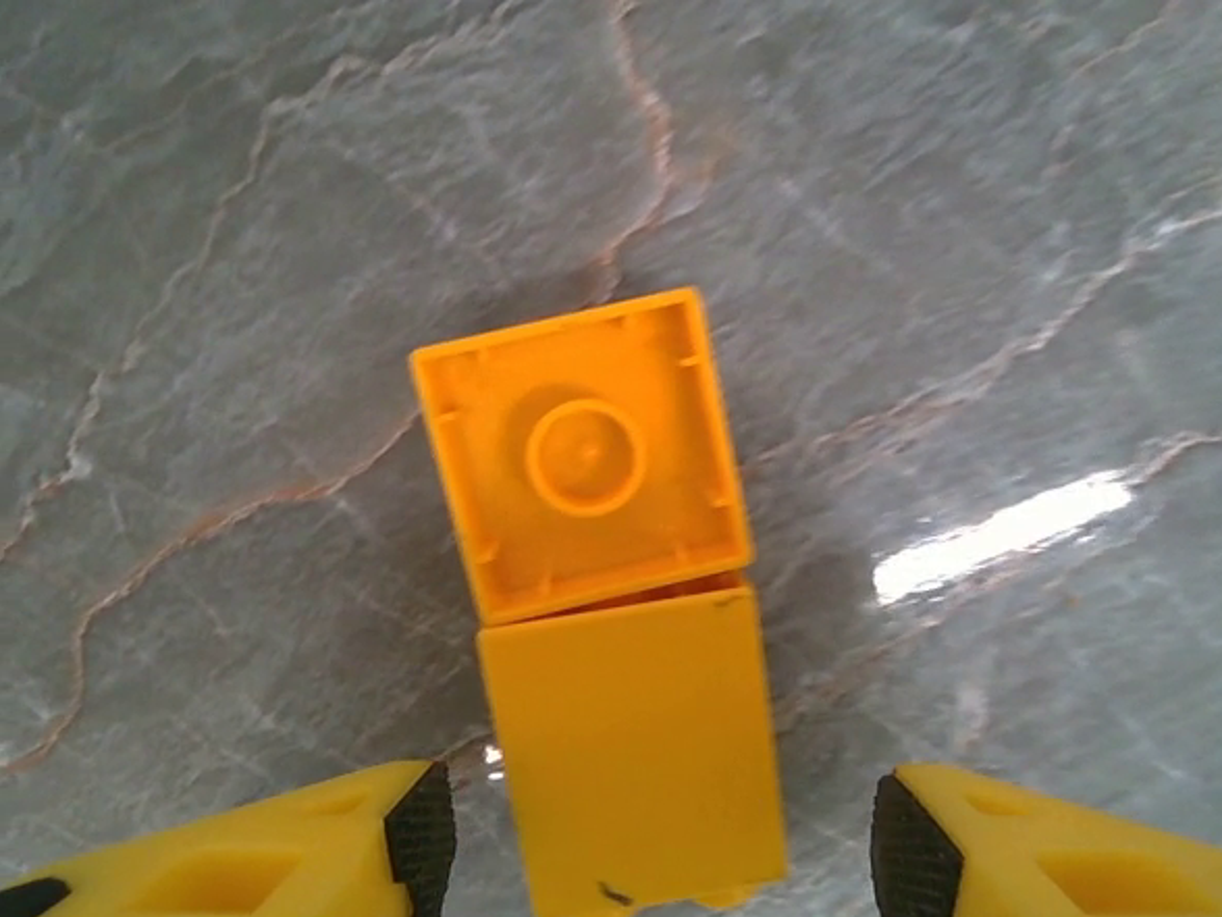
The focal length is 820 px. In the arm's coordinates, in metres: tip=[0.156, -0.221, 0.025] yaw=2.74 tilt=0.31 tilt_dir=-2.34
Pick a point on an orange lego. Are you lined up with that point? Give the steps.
Orange lego: pixel (628, 774)
Spot straight below the gripper: (661, 797)
Gap right in the image ≈ -0.004 m
Gap up in the image ≈ 0.004 m
Image right, in the arm's axes = (cos(yaw), sin(yaw)) = (cos(2.74), sin(2.74)) = (-0.920, 0.391)
Image up, in the arm's axes = (-sin(yaw), cos(yaw)) = (-0.391, -0.920)
Move = gap right × image right + gap up × image up = -0.004 × (-0.920, 0.391) + 0.004 × (-0.391, -0.920) = (0.002, -0.005) m
New position = tip + move = (0.156, -0.221) + (0.002, -0.005) = (0.158, -0.226) m
Length of the move = √(0.002² + (-0.005)²) = 0.005 m
Lined up (within 0.02 m)? 0.005 < 0.02, so yes
